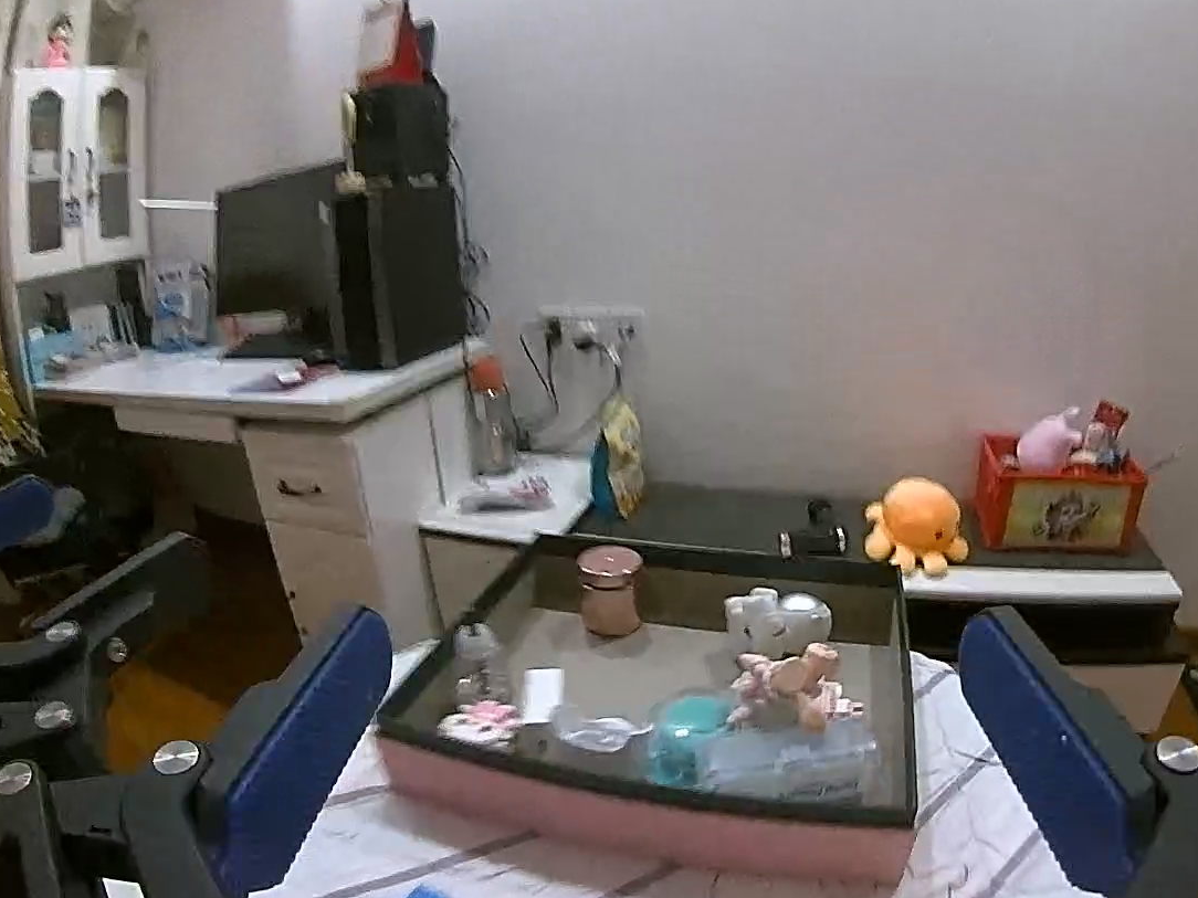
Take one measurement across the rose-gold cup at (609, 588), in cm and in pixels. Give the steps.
Real size ≈ 6.8 cm
Endpoints: (609, 545), (609, 638)
Apparent size = 638 − 545 = 93 px
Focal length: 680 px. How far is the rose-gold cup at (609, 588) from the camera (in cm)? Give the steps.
Depth = focal length × real size / apparent size = 680 × 6.8 / 93 = 49.7 cm
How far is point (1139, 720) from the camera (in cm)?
98.3
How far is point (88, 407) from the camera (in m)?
1.402
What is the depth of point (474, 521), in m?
1.272
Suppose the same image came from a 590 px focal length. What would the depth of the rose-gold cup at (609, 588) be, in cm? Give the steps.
Depth = focal length × real size / apparent size = 590 × 6.8 / 93 = 43.1 cm
